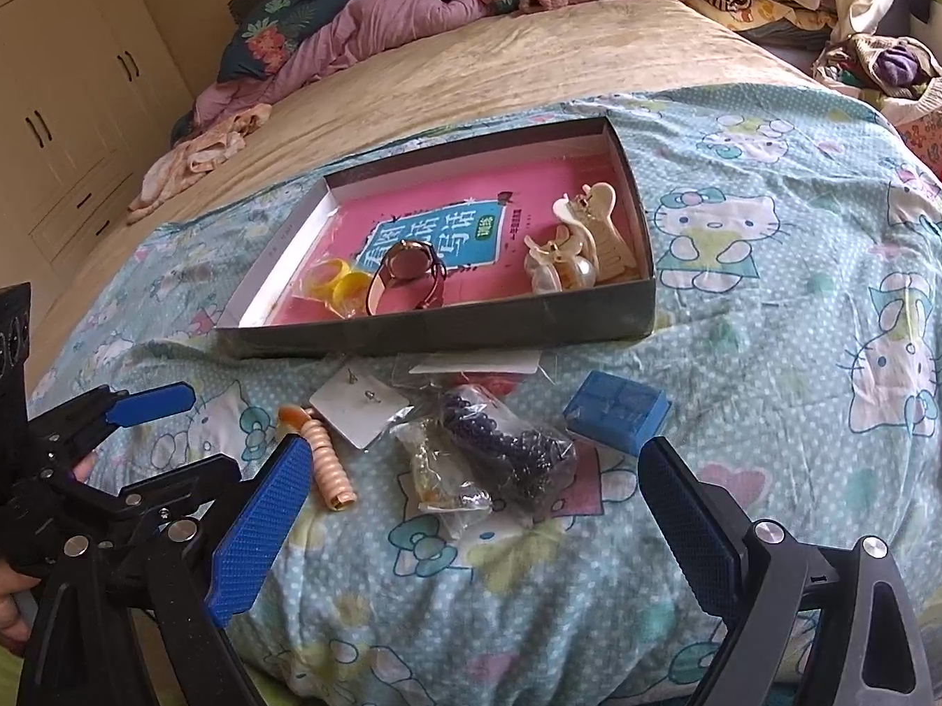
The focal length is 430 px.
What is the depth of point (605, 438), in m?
0.18
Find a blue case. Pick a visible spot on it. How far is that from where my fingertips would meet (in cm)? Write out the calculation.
Where the fingertips would meet: pixel (478, 443), depth ≈ 12.9 cm
Blue case: pixel (616, 416), depth ≈ 17.8 cm
Ahead = object depth − fingertip depth = 17.8 − 12.9 = 4.9 cm
Right of the fingertips ≈ 6.1 cm
Down from the fingertips ≈ 0.3 cm
Total distance = √(ahead² + right² + down²) = √(4.9² + 6.1² + 0.3²) = 7.8 cm
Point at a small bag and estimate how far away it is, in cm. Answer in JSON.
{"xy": [441, 482], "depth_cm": 19.4}
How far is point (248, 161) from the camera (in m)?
0.78
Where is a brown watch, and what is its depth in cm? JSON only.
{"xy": [410, 276], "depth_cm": 30.5}
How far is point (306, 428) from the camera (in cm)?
23.9
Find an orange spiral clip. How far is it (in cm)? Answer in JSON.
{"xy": [326, 454], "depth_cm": 22.4}
